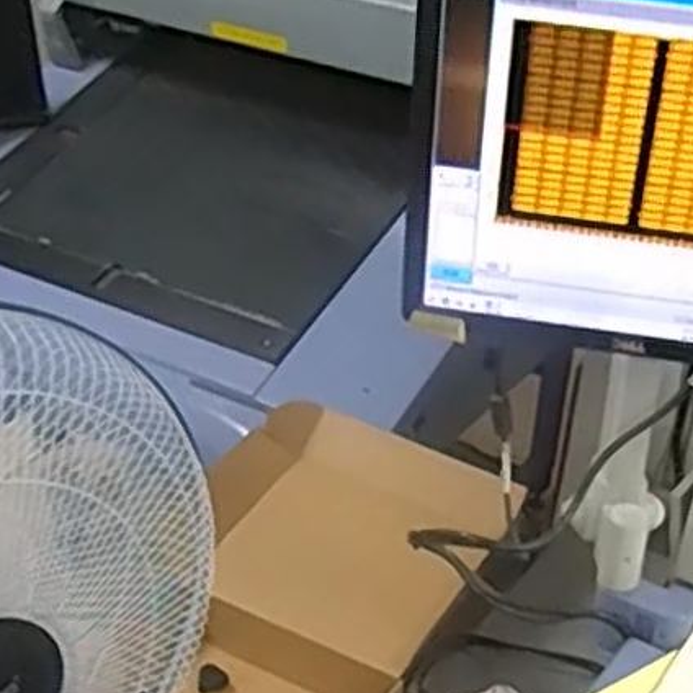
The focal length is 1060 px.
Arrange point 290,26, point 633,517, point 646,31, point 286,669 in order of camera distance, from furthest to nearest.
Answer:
1. point 290,26
2. point 286,669
3. point 633,517
4. point 646,31

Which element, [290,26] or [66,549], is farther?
[290,26]

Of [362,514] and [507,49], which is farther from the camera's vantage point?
[362,514]

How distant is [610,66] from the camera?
0.761m

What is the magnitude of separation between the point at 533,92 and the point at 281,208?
1.018 m

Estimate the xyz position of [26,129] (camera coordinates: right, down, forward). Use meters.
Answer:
(-0.573, -0.383, 2.103)

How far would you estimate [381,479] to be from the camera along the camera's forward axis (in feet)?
4.685

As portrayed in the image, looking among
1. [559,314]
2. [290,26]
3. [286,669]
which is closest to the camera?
[559,314]

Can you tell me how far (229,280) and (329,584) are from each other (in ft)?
1.805

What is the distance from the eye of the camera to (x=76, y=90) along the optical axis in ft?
7.284

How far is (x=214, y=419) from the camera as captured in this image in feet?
5.088

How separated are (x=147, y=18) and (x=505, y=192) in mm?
1493

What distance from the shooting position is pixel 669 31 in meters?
0.743

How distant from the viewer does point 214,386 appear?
1590 mm

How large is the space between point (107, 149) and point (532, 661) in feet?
3.710

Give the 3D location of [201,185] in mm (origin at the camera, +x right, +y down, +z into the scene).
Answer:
(-226, -251, 1800)

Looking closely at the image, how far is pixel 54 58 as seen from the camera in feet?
7.245

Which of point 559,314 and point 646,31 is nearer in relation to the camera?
point 646,31

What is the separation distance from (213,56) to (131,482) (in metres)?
1.377

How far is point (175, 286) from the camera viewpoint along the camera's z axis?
1.757m

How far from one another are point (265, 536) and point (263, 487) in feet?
0.213

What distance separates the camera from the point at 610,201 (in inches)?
31.54

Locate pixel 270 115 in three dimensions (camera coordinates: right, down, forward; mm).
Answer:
(-127, -400, 1983)
